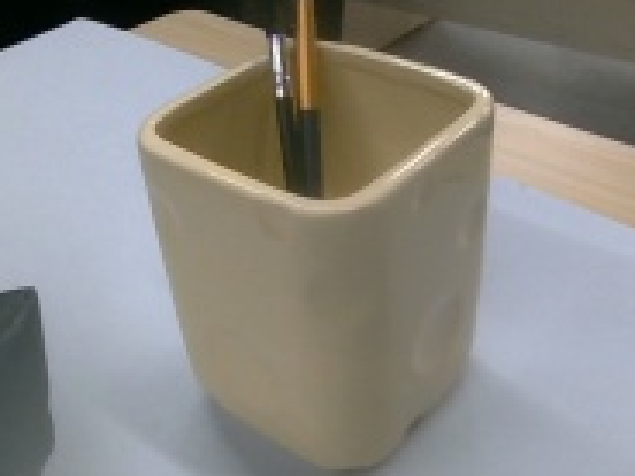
Of the two, the point at (471, 50) and the gold-handled brush near (308, 46), the one nearest the camera is the gold-handled brush near (308, 46).
The distance from the camera to the point at (181, 219) comes out to eight inches.
The z-distance from the camera to the point at (184, 436) is ten inches.
The z-distance from the camera to the cup near (326, 267) is seven inches.
